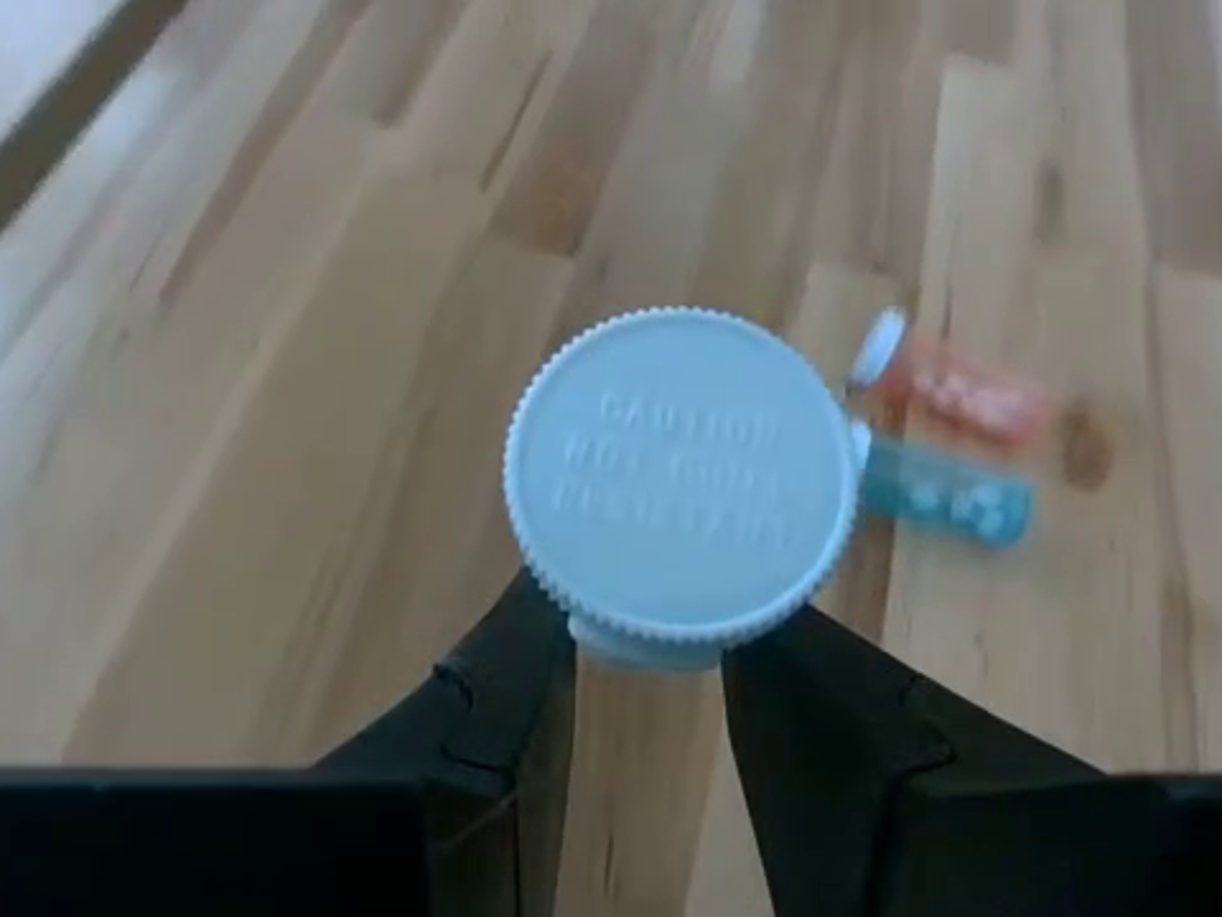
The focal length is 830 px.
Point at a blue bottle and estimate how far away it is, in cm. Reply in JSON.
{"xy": [927, 487], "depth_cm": 26.7}
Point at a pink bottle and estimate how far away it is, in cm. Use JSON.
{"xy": [912, 368], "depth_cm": 29.9}
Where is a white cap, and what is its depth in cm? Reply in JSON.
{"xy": [678, 462], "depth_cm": 7.2}
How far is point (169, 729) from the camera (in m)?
0.233
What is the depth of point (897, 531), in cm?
27.2
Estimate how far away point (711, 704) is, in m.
0.244
